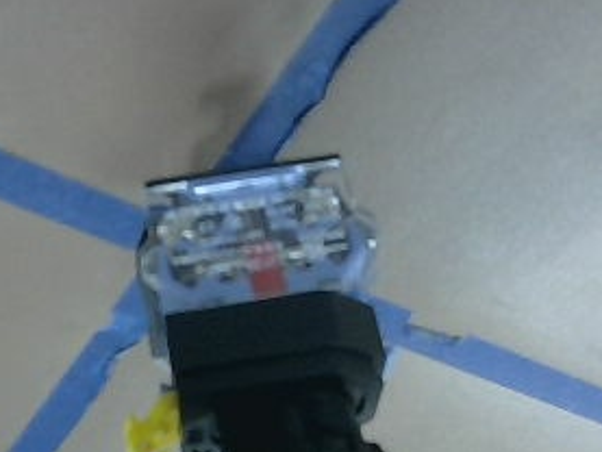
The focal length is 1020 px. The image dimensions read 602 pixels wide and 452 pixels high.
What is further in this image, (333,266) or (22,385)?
(22,385)

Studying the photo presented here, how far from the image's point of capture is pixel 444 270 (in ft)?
0.702

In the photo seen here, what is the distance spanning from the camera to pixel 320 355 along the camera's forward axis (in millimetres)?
146

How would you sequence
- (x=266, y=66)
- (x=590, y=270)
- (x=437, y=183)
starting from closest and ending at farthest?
(x=266, y=66) < (x=437, y=183) < (x=590, y=270)

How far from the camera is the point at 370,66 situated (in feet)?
0.588

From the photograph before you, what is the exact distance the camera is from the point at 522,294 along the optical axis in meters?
0.223

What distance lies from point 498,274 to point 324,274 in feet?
0.244

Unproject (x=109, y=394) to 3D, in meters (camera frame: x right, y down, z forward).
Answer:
(-0.042, 0.037, 0.220)

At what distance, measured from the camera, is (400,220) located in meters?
0.203

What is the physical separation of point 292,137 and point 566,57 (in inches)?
1.99

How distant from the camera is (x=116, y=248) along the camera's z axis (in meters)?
0.195

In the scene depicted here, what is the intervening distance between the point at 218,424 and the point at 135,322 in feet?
0.220

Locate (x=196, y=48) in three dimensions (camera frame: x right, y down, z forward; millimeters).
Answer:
(-17, -29, 171)

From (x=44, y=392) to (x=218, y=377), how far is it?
85mm

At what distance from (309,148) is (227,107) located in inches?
0.71

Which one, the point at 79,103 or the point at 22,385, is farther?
the point at 22,385

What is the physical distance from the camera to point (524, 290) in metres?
0.222

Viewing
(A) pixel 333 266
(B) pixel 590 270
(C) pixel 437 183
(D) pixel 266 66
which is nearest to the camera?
(A) pixel 333 266

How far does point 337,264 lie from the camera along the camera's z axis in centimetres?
15.5

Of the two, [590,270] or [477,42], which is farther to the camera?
[590,270]

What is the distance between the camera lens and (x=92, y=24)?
165mm

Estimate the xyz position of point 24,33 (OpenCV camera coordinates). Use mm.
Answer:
(-44, -31, 164)
